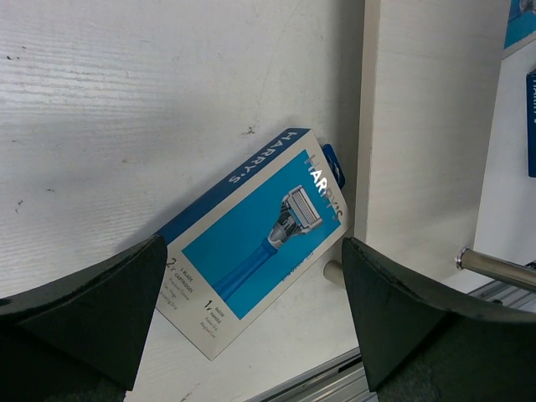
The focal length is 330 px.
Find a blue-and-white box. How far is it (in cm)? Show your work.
Position in the image: (257, 229)
Edge pixels: (165, 315), (326, 160)
Span in pixels = sqrt((326 - 165)^2 + (315 - 160)^2) = 223 px
Actual span: about 18.4 cm
Depth = focal length * actual span / span in pixels = 330 * 18.4 / 223 = 27.2 cm
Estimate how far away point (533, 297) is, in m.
0.75
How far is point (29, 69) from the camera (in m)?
0.20
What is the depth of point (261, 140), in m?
0.30
